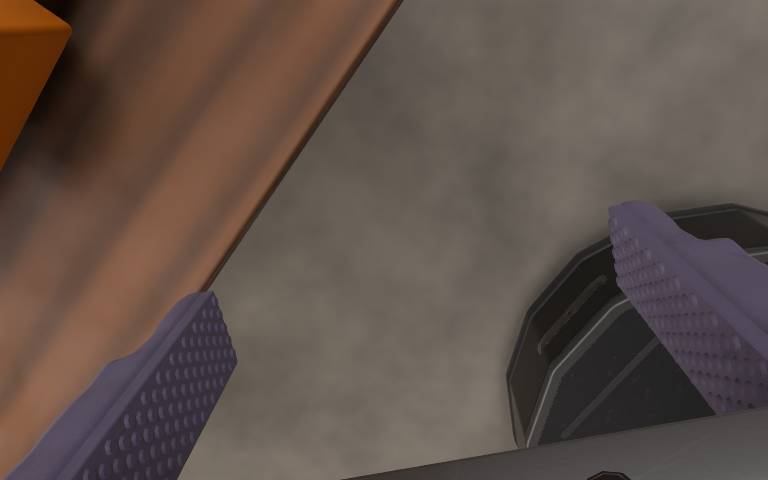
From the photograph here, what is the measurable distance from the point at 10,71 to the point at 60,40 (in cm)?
1.8

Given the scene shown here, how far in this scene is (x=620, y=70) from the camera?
960mm

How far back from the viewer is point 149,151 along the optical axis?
207mm

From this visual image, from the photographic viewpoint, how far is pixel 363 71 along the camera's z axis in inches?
38.42

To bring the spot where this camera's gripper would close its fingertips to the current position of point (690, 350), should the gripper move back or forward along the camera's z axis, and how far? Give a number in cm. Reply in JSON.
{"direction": "back", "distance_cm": 5.5}

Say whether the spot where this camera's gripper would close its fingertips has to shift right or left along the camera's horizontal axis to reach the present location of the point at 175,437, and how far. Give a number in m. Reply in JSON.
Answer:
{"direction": "left", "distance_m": 0.055}

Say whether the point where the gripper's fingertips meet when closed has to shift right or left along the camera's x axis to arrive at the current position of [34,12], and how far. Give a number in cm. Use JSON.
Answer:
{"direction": "left", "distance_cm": 9.5}

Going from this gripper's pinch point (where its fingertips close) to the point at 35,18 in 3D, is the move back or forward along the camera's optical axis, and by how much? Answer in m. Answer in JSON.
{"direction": "back", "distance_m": 0.024}

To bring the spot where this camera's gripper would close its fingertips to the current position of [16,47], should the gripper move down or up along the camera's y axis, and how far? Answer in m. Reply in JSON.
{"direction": "up", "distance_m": 0.058}

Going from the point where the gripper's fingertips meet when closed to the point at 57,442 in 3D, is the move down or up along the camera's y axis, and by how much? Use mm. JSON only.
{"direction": "down", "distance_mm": 24}

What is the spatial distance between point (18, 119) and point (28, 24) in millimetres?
32

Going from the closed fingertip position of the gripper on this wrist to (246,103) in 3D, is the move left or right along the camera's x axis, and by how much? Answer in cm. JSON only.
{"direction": "left", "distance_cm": 5.0}

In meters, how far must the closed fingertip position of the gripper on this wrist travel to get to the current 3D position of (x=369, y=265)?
0.891

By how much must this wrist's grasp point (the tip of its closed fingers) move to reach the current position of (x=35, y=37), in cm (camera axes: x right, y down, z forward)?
(-9.2, -6.2, -2.7)

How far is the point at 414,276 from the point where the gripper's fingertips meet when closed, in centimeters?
89.6

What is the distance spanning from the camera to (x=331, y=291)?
43.04 inches

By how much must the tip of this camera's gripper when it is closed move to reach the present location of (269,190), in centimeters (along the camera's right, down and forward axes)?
(-4.5, -2.9, 2.6)

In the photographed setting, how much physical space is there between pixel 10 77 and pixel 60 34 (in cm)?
1.8

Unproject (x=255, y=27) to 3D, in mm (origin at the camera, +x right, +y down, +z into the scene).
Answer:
(-38, -63, 194)

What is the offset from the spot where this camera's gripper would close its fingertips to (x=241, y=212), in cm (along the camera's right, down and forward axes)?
(-5.4, -2.2, 2.8)
